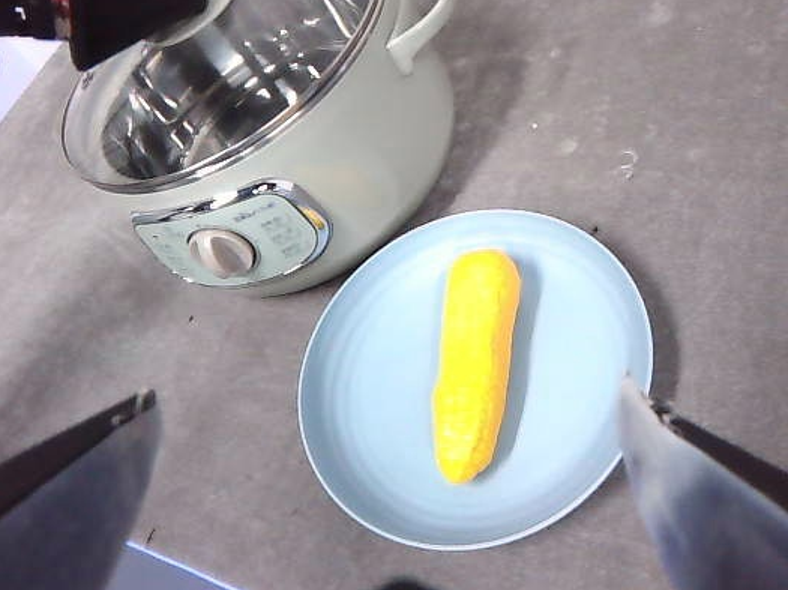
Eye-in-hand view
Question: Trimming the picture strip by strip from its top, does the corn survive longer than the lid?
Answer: yes

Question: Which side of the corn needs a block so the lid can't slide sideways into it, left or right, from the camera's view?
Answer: left

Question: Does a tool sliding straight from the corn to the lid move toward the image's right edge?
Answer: no

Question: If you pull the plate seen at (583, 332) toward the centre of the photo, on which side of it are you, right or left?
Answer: left

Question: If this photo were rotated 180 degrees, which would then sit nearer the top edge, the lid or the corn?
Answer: the corn

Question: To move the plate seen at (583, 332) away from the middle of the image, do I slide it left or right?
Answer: right

